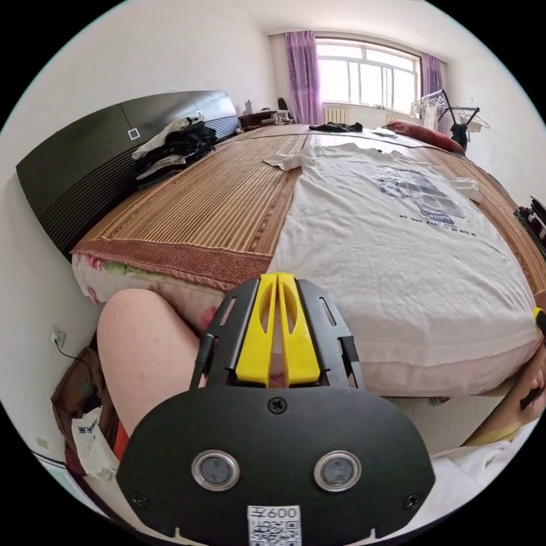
Of the spot at pixel (328, 161) and the spot at pixel (145, 319), the more remote from the camera is the spot at pixel (328, 161).
The camera sees the spot at pixel (250, 170) at a depth of 477 mm.
From the viewpoint of this photo, the spot at pixel (333, 252) is 211 mm away.
Looking through the camera, the spot at pixel (372, 356) is about 147 mm away.
The range from the camera to the spot at pixel (394, 330) is 145 mm.
In camera coordinates, the spot at pixel (372, 363) has a depth of 148 mm.
Measured in 3D, the distance from the spot at pixel (333, 252) to the spot at pixel (328, 161) is 422 mm.
